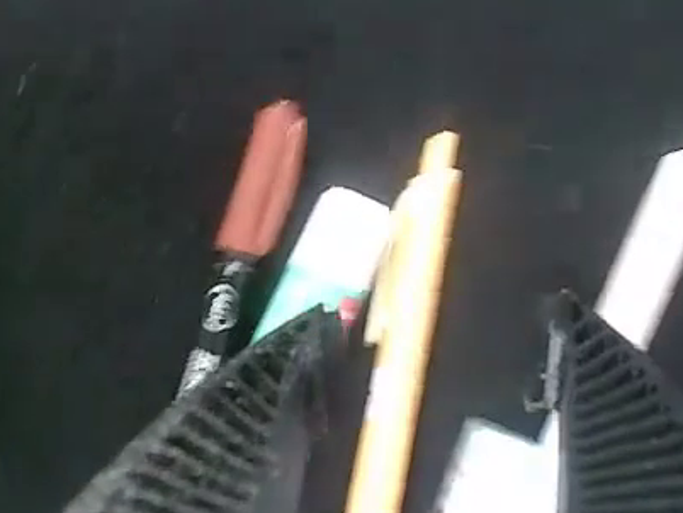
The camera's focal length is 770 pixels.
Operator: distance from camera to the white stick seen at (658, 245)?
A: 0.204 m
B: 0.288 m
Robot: A
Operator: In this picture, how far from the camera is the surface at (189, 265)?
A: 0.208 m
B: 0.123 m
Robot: A
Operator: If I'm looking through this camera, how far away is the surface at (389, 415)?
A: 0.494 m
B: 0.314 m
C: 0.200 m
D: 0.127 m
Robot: C
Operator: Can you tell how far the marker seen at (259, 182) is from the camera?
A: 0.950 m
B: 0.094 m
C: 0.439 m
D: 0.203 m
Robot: D
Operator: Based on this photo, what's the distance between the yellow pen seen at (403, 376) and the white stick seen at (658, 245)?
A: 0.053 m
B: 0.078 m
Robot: B
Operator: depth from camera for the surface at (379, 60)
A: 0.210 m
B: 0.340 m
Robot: A
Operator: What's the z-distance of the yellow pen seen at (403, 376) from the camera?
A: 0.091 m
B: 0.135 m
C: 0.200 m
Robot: C
